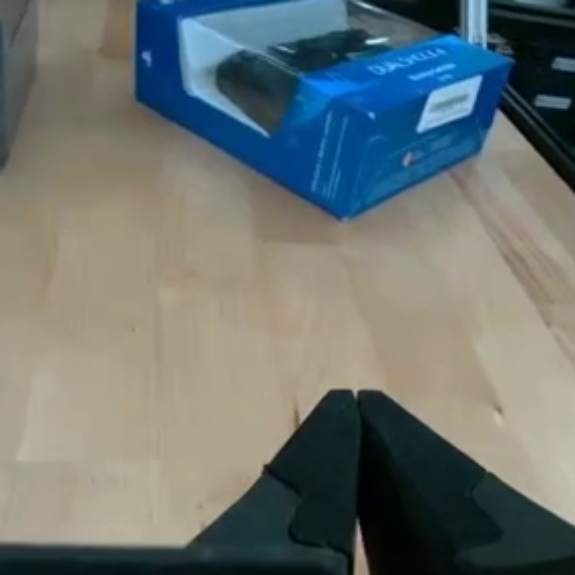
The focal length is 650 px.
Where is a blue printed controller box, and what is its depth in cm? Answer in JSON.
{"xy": [348, 97], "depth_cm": 34.1}
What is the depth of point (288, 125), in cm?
36.9
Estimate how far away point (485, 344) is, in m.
0.311
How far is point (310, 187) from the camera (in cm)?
37.6
